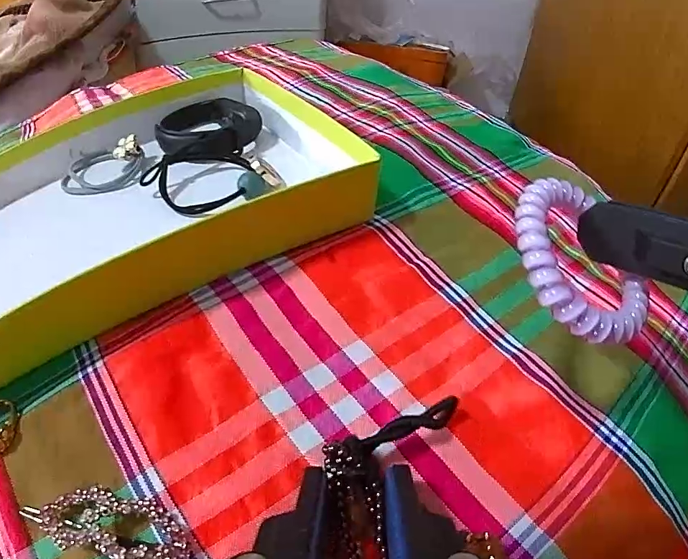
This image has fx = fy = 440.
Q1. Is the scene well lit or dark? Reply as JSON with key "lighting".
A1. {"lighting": "well lit"}

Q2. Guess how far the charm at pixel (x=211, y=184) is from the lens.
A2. 0.219 m.

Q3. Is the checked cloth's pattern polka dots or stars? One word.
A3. Plaid

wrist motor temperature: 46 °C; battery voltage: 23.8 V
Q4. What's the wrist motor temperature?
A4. 46 °C

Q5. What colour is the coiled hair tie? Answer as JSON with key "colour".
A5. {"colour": "light purple"}

